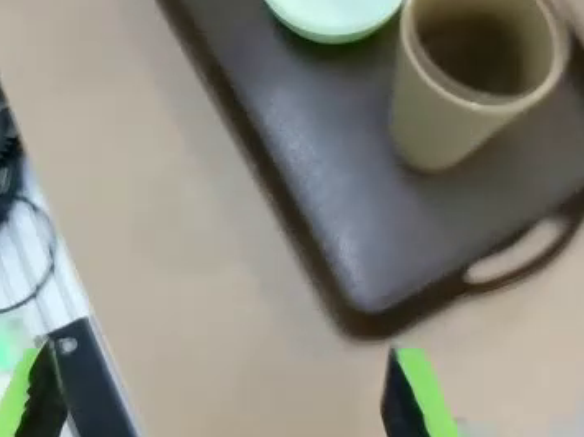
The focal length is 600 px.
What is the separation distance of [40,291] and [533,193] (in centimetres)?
48.5

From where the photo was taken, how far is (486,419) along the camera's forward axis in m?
0.416

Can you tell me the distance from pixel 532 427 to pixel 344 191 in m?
0.233

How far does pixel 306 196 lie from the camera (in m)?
0.444

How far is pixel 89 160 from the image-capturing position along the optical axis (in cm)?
45.9

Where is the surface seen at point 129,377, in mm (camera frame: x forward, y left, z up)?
(429, 120, -121)

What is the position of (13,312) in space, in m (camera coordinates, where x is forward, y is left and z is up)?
(0.583, 0.293, -0.104)

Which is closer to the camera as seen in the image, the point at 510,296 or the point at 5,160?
the point at 510,296

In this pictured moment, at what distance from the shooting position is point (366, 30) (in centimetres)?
40.5

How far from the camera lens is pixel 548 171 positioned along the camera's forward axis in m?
0.442

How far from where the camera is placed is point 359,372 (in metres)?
0.425

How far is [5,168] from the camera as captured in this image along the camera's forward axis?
1.974 ft

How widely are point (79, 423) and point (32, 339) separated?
103 mm

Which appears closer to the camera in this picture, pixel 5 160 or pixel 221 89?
pixel 221 89

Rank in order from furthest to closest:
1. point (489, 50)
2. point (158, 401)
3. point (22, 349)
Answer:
point (22, 349)
point (158, 401)
point (489, 50)

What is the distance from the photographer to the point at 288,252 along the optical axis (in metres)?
0.441

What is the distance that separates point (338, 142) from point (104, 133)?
0.612ft

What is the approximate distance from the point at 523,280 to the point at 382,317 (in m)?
0.112

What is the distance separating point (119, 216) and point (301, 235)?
143 mm

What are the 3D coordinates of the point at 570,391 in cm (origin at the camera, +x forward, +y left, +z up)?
(41.7, -21.7, -13.4)

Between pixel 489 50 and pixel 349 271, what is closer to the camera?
pixel 489 50

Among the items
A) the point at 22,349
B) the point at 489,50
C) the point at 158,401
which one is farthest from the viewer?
the point at 22,349

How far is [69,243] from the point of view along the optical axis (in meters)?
0.447
